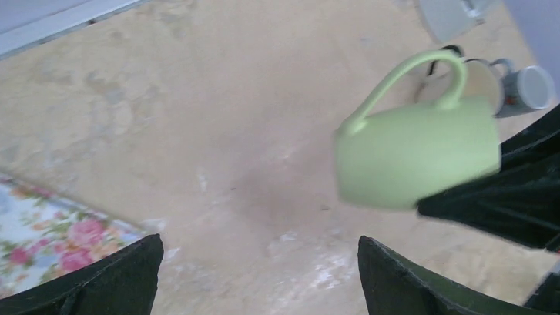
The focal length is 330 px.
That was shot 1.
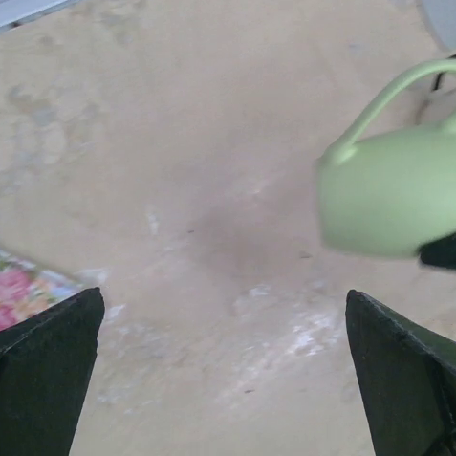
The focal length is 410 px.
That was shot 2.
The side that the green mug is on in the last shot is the right.
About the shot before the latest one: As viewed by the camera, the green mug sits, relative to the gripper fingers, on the right.
